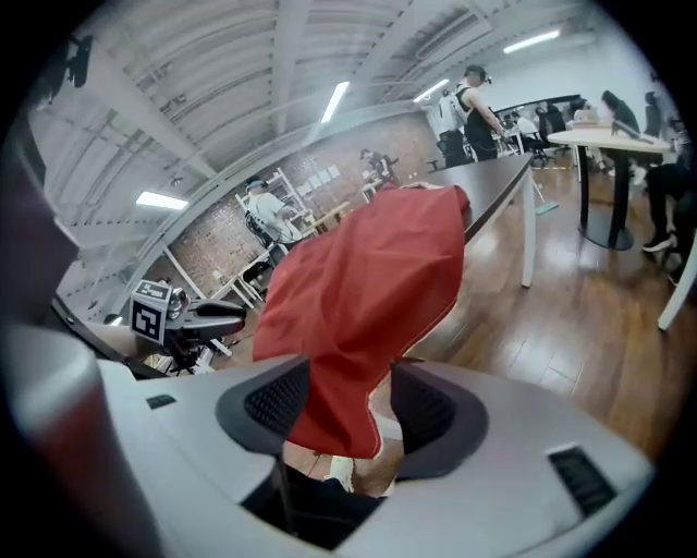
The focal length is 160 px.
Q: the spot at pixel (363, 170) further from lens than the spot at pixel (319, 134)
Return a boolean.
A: true
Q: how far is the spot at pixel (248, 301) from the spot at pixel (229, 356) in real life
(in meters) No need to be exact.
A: 1.4 m
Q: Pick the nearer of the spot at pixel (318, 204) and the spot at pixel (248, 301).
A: the spot at pixel (248, 301)
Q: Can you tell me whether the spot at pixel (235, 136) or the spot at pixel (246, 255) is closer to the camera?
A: the spot at pixel (235, 136)
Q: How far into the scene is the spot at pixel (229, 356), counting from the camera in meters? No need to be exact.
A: 2.0 m
